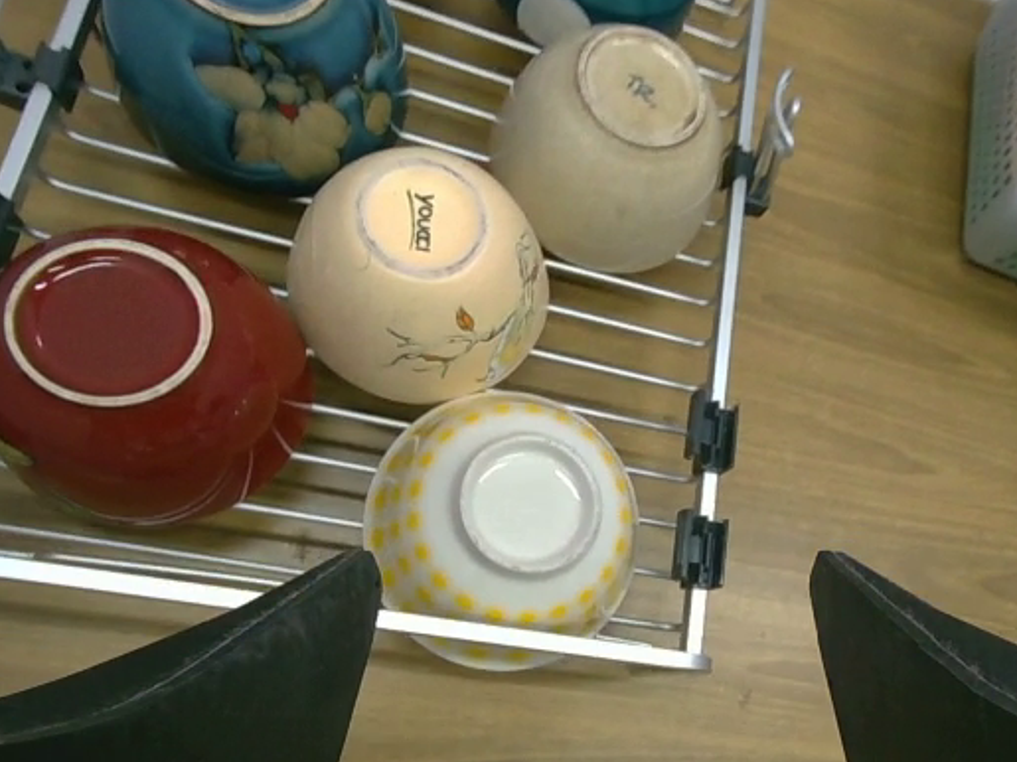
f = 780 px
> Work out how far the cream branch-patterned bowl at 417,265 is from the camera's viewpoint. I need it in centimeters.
Depth: 28.8 cm.
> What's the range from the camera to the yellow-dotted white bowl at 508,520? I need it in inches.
About 11.3 in.
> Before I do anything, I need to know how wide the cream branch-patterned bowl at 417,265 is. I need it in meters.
My estimate is 0.104 m.
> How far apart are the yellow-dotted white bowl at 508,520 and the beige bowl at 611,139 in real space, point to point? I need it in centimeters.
~17.0 cm
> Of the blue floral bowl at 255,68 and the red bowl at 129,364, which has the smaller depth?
The red bowl is in front.
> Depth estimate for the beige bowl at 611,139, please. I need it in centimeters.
About 32.9 cm from the camera.
